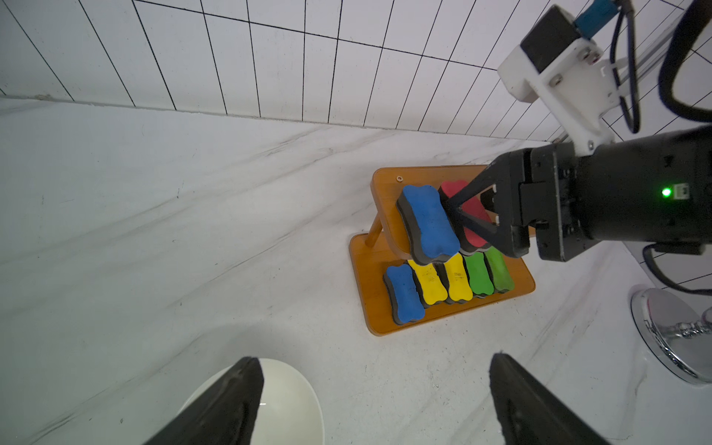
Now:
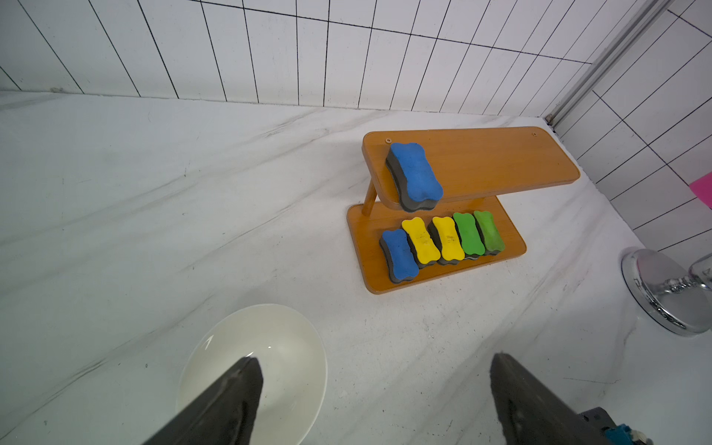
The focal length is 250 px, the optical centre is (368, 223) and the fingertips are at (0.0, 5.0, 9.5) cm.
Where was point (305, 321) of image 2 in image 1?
[301, 379]
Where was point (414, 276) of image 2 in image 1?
[419, 318]
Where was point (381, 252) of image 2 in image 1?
[384, 289]
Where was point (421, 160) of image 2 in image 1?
[435, 206]
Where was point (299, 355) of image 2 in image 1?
[292, 410]
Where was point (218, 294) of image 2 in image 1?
[207, 335]
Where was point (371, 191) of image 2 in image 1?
[376, 225]
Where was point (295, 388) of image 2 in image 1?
out of view
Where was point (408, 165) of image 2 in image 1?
[422, 212]
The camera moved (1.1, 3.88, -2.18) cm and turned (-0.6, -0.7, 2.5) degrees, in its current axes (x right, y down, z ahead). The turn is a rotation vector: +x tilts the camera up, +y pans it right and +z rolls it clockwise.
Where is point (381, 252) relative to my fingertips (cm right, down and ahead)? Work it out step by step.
Same point in image 1: (384, 289)
Lens distortion: small, but non-square pixels can throw off triangulation
Estimated depth ≈ 36.2 cm
Right of the camera ≈ 1.8 cm
Down from the camera ≈ 4.0 cm
From the fingertips = (right, down, depth) − fingertips = (1.8, 4.0, 36.2) − (0.0, 5.0, 9.5) = (1.8, -1.0, 26.7) cm
Between the fingers? no
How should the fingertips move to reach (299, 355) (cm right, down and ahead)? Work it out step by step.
Same point in image 1: (292, 410)
Lens distortion: small
Corrected for the turn = (292, 410) rotated by (0.6, 0.7, -2.5) degrees = (304, 408)
Parallax in y = 408 − 355 = 53 px
Pixels from centre = 408 − 223 = 185 px
Depth = (focal length × move down − pixels from centre × move ahead) ÷ parallax = (250 × 3.88 − 185 × (-2.18)) ÷ 53 = (970 − (-403.3)) ÷ 53 = 1373.3 ÷ 53 = 25.9 cm
Right of the camera ≈ -7.1 cm
Down from the camera ≈ 12.7 cm
From the fingertips = (right, down, depth) − fingertips = (-7.1, 12.7, 25.9) − (0.0, 5.0, 9.5) = (-7.1, 7.7, 16.4) cm
Between the fingers? no
